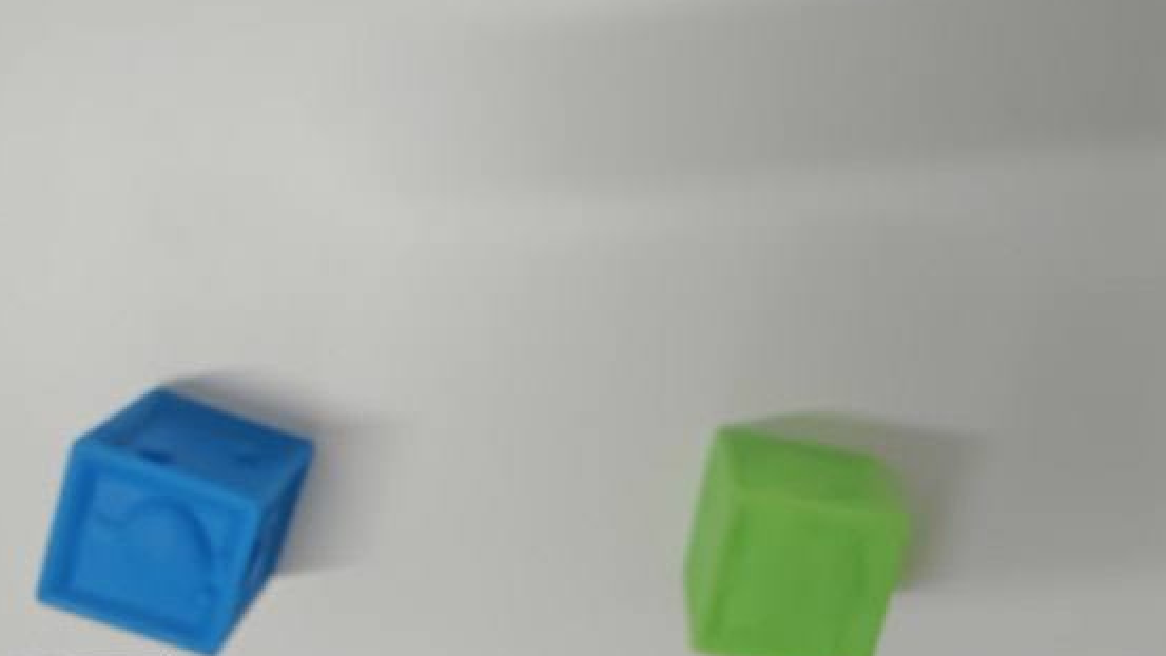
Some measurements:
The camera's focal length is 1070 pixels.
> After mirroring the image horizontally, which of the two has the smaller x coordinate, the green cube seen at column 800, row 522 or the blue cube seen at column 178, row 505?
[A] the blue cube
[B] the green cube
[B] the green cube
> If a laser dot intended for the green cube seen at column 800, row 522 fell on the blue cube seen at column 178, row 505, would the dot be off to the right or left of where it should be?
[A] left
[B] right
[A] left
